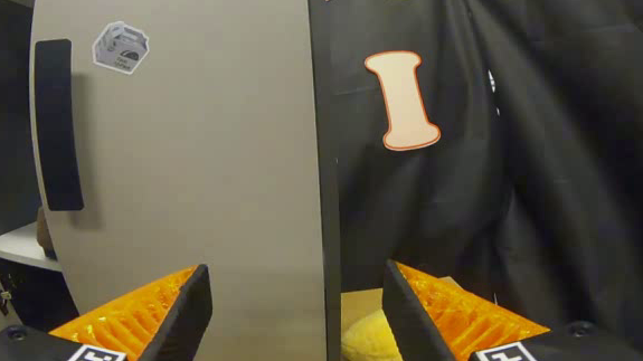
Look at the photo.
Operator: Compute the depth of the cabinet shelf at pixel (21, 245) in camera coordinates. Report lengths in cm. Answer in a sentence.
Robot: From where the picture was taken, the cabinet shelf at pixel (21, 245) is about 38.9 centimetres away.
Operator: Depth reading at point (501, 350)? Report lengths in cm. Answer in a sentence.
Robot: The depth of point (501, 350) is 7.8 centimetres.
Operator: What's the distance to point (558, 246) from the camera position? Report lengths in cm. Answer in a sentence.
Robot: Measured from the camera, point (558, 246) is 72.9 centimetres away.
